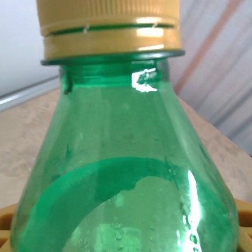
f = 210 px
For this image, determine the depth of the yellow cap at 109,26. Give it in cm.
5.1 cm.
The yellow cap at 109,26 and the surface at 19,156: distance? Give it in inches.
Best guess: 20.5 in.
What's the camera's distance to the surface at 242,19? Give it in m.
0.636 m.
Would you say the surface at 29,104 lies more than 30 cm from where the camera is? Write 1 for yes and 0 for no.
1
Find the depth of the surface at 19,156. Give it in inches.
Depth: 19.5 in.
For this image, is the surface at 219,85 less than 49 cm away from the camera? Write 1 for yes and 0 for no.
0
